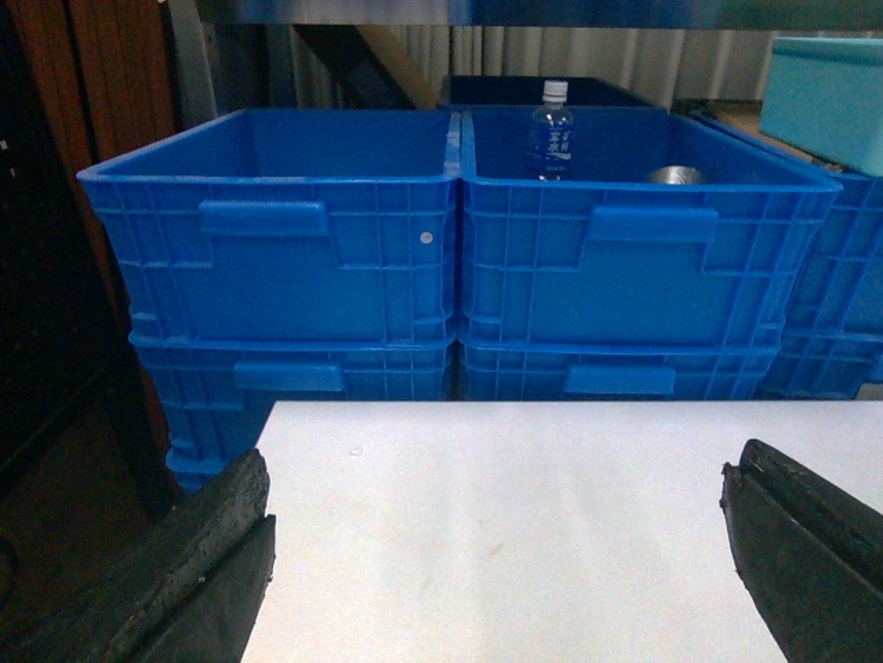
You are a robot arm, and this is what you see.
- fingertip distance (the blue crate @ (262, 224)) (cm): 40.0
